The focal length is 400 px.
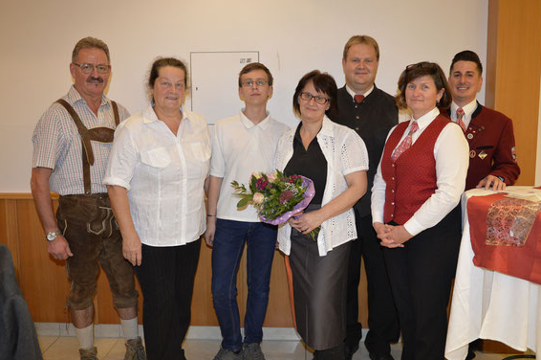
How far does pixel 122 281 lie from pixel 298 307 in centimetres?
125

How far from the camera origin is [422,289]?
6.91 feet

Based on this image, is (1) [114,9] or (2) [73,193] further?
(1) [114,9]

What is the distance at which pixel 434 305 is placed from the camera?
2.10 metres

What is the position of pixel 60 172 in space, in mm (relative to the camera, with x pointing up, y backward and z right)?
(45, -2547, -1321)

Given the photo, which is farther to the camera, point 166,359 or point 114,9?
point 114,9

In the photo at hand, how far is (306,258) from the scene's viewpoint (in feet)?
7.55

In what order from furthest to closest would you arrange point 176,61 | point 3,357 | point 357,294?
1. point 357,294
2. point 176,61
3. point 3,357

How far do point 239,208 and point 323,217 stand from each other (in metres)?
0.47

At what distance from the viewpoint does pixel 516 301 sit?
6.14 feet

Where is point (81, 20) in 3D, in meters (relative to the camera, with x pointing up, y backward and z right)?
(1.30, -3.28, -1.54)

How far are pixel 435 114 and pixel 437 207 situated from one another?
1.67 feet

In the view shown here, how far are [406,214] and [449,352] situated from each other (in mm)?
722

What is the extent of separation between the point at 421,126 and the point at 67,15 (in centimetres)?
292

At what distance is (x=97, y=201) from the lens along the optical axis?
2.56 m

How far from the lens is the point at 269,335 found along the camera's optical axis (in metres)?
3.37

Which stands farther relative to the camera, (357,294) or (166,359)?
(357,294)

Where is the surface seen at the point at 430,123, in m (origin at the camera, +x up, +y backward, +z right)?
(0.29, -2.10, 0.84)

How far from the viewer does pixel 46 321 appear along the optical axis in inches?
135

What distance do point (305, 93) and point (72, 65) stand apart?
153cm

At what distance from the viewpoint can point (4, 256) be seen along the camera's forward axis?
1523mm

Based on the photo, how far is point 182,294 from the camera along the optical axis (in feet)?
8.15

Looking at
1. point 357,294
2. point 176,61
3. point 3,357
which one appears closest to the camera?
point 3,357
